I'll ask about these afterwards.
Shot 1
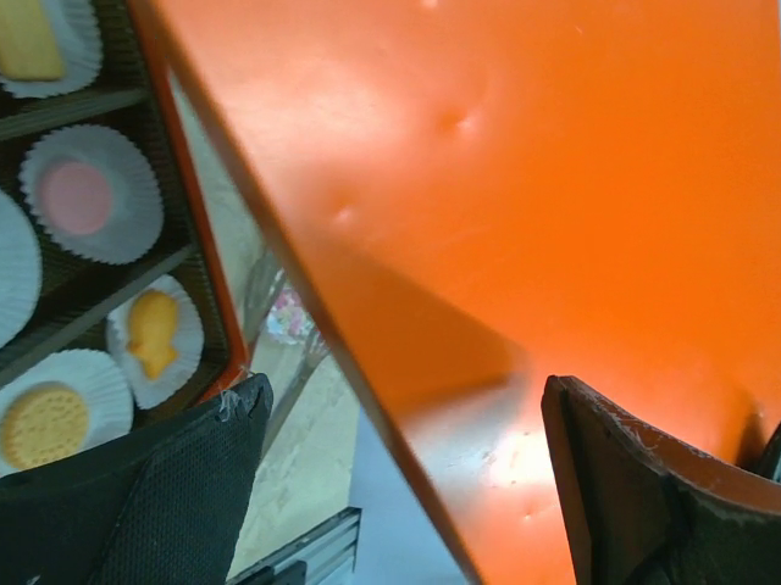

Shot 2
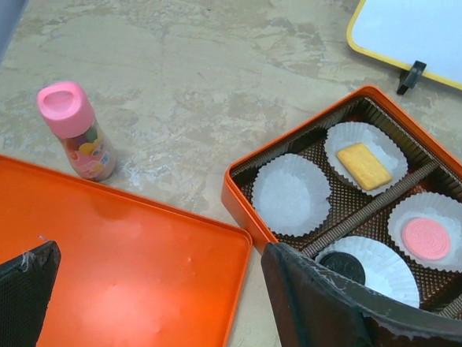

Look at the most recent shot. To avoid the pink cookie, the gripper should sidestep left.
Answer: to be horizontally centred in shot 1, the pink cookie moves right.
